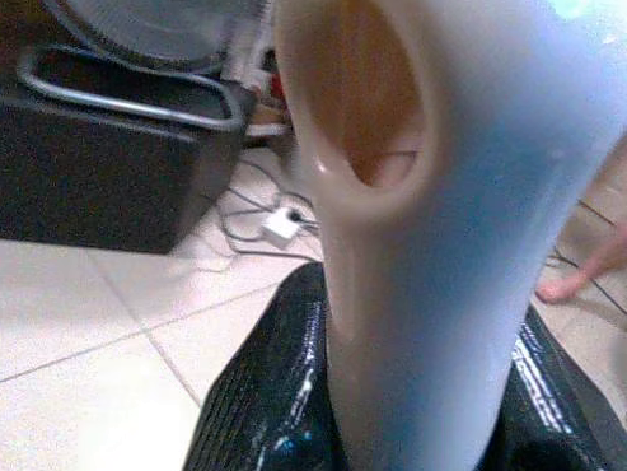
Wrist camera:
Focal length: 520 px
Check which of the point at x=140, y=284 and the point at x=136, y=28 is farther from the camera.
The point at x=140, y=284.
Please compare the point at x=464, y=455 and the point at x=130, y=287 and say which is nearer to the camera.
The point at x=464, y=455.
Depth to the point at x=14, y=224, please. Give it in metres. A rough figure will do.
About 0.96 m.
